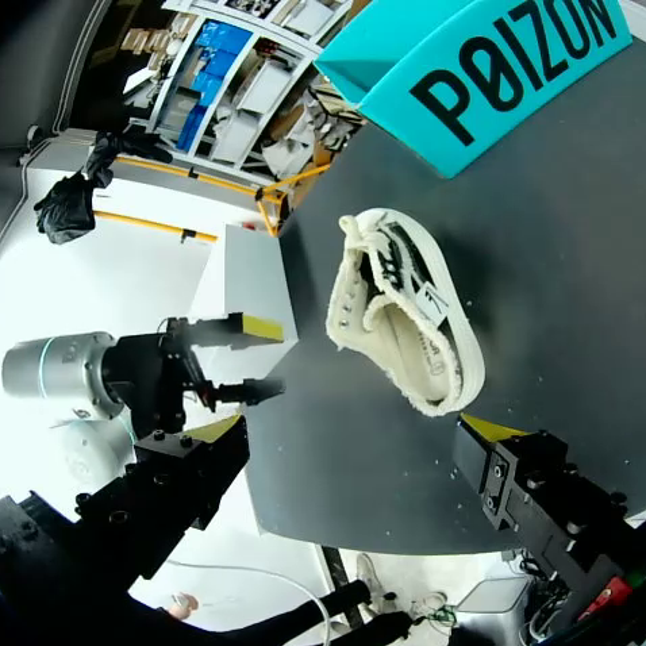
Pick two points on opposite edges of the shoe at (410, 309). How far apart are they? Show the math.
Physical span ≈ 12.4 cm
Opposite edges: (333, 341), (454, 291)
Span in pixels = √((454 - 333)² + (341 - 291)²) = 131 px
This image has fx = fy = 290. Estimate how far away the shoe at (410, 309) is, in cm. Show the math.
Distance from the camera = focal length × physical span / span in pixels = 290 × 12.4 / 131 = 27.5 cm
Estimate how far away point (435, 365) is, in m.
0.27
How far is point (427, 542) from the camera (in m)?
0.26
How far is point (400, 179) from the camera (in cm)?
37.0
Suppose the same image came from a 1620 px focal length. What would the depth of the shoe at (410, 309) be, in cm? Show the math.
Distance from the camera = focal length × physical span / span in pixels = 1620 × 12.4 / 131 = 153.3 cm
